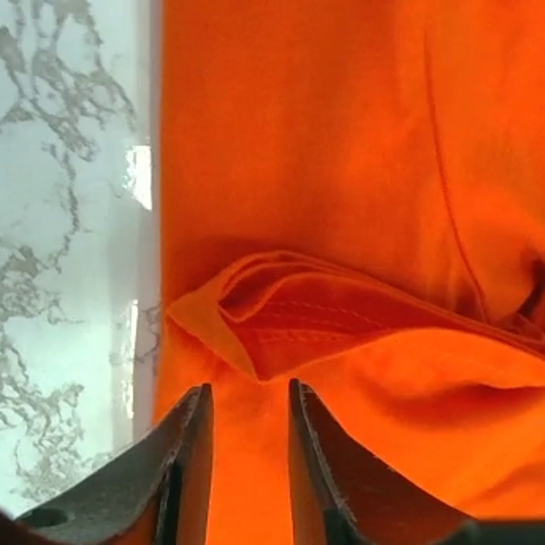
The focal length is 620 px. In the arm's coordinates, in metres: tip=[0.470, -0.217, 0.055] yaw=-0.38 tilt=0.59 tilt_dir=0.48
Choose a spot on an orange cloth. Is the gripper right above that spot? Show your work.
Orange cloth: pixel (441, 143)
Where the gripper would land: (213, 354)
Error right in the picture ≈ 0.076 m
Error up in the picture ≈ 0.050 m
Picture right, in the arm's axes = (cos(yaw), sin(yaw)) = (cos(-0.38), sin(-0.38)) = (0.929, -0.371)
Picture up, in the arm's axes = (-sin(yaw), cos(yaw)) = (0.371, 0.929)
Move = error right × picture right + error up × picture up = 0.076 × (0.929, -0.371) + 0.050 × (0.371, 0.929) = (0.089, 0.018) m
New position = tip + move = (0.470, -0.217) + (0.089, 0.018) = (0.559, -0.199) m
Distance to move = √(0.089² + 0.018²) = 0.091 m
Lined up (within 0.02 m)? 0.091 ≥ 0.02, so no
